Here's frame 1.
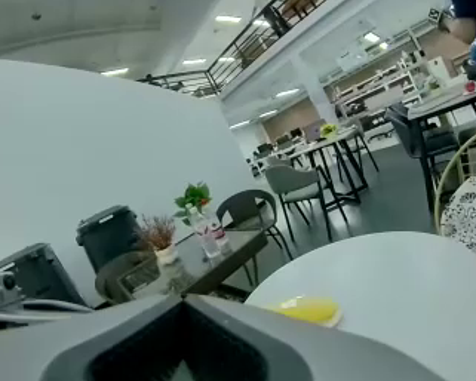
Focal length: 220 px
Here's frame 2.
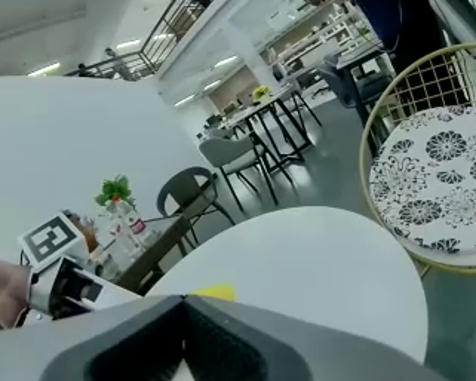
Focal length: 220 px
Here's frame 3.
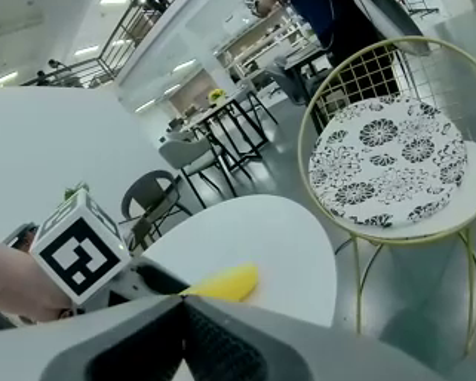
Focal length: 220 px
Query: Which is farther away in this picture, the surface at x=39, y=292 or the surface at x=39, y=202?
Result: the surface at x=39, y=202
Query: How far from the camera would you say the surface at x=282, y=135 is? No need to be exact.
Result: 2.8 m
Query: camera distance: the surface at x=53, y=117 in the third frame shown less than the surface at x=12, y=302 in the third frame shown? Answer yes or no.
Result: no
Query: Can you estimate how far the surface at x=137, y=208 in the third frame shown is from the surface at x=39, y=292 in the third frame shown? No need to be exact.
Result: 2.0 m
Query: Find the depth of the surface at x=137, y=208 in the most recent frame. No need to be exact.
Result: 2.0 m
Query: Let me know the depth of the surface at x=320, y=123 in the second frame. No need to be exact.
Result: 3.2 m
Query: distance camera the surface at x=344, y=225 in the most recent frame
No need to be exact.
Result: 0.5 m
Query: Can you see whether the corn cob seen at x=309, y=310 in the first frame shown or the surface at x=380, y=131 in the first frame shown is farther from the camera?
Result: the surface at x=380, y=131 in the first frame shown
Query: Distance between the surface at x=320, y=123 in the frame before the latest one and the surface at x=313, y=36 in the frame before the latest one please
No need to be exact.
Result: 1.8 m
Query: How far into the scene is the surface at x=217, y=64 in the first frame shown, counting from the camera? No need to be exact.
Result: 5.8 m
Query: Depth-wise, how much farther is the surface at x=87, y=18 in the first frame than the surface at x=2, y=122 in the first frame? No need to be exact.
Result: 2.0 m
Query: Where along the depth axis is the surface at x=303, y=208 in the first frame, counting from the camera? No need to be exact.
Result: 3.0 m
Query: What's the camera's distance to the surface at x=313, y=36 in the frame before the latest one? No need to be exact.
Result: 3.5 m
